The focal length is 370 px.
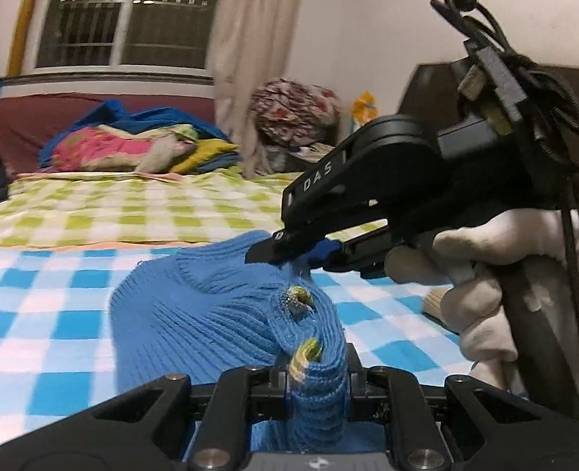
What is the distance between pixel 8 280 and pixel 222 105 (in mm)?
1878

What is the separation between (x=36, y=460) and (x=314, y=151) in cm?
176.7

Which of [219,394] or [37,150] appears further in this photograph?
[37,150]

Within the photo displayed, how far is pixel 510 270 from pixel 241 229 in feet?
1.987

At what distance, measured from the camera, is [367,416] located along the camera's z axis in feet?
0.306

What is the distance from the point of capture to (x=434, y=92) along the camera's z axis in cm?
139.7

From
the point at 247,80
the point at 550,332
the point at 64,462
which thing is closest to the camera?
the point at 64,462

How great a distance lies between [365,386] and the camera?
0.322 ft

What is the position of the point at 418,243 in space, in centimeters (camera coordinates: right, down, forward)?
(6.5, 0.4, 17.5)

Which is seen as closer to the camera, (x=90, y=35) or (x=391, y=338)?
(x=391, y=338)

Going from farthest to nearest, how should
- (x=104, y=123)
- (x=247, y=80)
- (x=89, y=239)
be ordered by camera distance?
1. (x=247, y=80)
2. (x=104, y=123)
3. (x=89, y=239)

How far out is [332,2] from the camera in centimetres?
216.1

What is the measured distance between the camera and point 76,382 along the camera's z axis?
245 mm

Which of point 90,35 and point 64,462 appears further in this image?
point 90,35

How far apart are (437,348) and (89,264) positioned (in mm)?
469

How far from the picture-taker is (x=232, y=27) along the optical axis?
1925 mm

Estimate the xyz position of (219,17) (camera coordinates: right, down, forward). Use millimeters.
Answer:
(-460, -1363, 1956)

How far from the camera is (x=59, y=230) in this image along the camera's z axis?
0.566 m

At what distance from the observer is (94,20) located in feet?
6.173

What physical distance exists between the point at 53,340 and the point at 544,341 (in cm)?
38.0

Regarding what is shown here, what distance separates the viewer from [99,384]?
25.0cm

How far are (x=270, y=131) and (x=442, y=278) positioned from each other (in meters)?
1.949

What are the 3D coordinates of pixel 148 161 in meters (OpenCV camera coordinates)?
(-0.647, -0.342, 1.556)
